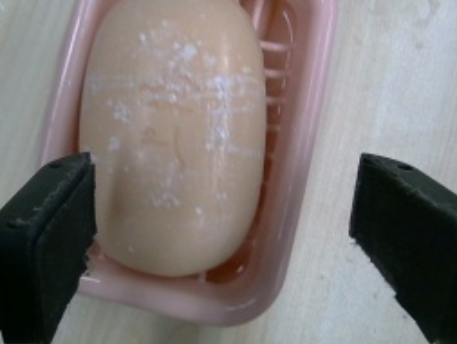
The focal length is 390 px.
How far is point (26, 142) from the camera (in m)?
0.160
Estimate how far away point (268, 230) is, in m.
0.124
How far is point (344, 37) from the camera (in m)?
0.156
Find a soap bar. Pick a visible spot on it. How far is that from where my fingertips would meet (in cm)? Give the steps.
Where the fingertips would meet: pixel (223, 180), depth ≈ 11.4 cm
Soap bar: pixel (174, 104), depth ≈ 11.2 cm
Forward = object depth − fingertip depth = 11.2 − 11.4 = -0.2 cm
Right of the fingertips ≈ -1.4 cm
Down from the fingertips ≈ -2.2 cm
Total distance = √(forward² + right² + down²) = √((-0.2)² + (-1.4)² + (-2.2)²) = 2.6 cm
